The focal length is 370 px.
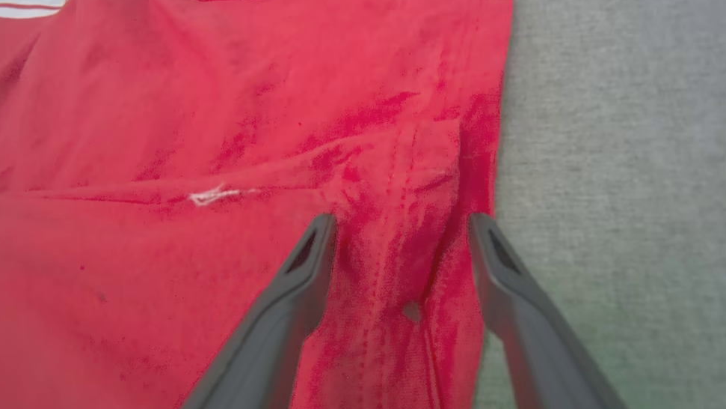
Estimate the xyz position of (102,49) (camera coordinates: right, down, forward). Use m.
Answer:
(-0.132, -0.079, 0.194)

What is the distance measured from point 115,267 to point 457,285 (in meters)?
0.120

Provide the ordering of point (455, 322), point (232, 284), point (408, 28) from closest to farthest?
point (455, 322) < point (232, 284) < point (408, 28)

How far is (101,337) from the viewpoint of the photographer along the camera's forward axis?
0.431ft

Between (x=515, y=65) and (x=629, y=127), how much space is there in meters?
0.045

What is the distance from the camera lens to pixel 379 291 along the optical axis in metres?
0.103

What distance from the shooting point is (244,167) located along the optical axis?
141 millimetres

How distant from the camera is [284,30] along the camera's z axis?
0.172 meters

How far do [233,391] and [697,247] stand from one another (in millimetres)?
117

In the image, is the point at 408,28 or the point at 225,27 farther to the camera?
the point at 225,27

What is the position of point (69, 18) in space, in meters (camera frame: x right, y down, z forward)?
(-0.169, -0.107, 0.219)

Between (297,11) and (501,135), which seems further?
(297,11)

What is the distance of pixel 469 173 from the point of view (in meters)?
0.114

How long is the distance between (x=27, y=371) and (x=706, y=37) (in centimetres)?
27.1

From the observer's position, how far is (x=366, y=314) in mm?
104

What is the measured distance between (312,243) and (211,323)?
51 mm

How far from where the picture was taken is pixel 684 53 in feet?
0.370

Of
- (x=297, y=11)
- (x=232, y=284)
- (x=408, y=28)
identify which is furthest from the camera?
(x=297, y=11)

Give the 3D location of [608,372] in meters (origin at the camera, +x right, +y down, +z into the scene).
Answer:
(0.061, 0.042, 0.084)

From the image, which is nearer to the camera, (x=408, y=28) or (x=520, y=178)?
(x=520, y=178)

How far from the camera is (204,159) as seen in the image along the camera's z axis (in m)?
0.151

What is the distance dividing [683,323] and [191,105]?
192mm

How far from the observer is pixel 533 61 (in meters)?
0.129
